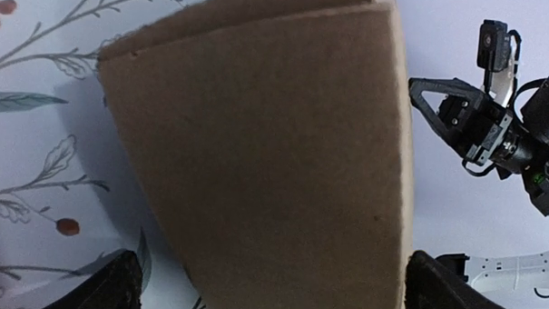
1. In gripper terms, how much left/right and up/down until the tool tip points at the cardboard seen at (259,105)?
Move the gripper 3 mm to the left and 62 mm up.
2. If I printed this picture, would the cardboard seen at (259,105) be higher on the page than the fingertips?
Yes.
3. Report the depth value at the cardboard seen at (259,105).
Looks like 62 mm.
